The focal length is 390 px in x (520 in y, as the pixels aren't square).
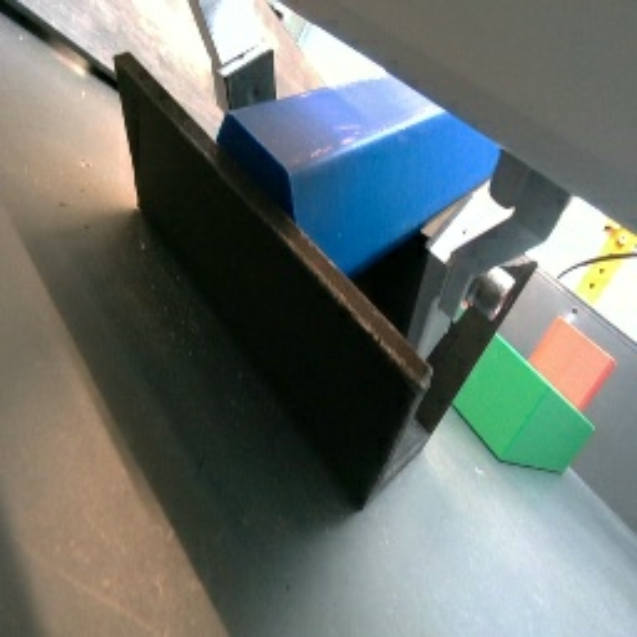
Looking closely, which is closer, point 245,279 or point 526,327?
point 245,279

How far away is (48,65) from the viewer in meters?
0.21

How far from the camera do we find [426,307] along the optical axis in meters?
0.12

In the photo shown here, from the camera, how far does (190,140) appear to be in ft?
0.34

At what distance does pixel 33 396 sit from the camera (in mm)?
64

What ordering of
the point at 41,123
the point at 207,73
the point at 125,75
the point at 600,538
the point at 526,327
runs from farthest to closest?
the point at 526,327
the point at 207,73
the point at 600,538
the point at 41,123
the point at 125,75

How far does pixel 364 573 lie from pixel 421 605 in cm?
1.8

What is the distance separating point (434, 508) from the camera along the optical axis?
0.448ft

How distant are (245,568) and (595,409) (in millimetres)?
564

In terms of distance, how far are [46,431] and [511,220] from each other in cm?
10.0

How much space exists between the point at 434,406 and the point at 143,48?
304mm

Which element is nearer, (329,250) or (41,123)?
(329,250)

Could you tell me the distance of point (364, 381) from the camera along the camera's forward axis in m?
0.08

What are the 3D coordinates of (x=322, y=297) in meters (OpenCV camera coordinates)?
(0.002, -0.003, 0.084)

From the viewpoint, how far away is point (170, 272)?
13.1 cm

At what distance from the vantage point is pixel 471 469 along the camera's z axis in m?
0.20

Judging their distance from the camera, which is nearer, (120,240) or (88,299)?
(88,299)

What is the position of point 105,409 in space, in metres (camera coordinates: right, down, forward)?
(-0.038, 0.013, 0.072)

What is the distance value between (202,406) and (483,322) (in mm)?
118

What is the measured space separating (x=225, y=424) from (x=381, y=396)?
0.123 ft

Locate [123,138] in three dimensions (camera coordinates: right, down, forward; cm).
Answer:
(-10.2, -7.4, 21.0)

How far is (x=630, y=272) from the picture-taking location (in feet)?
1.78

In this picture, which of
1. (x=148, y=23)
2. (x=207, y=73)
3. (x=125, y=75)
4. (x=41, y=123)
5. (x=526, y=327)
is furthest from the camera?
(x=526, y=327)
